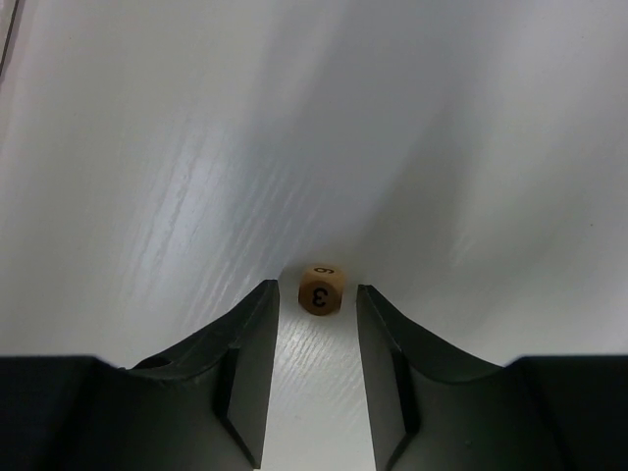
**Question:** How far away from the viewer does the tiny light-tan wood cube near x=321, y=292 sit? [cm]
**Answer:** 13.7 cm

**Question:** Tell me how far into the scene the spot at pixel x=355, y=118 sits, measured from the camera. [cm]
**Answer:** 13.5 cm

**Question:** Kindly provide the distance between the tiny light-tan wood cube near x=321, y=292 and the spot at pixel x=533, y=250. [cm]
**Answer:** 7.9 cm

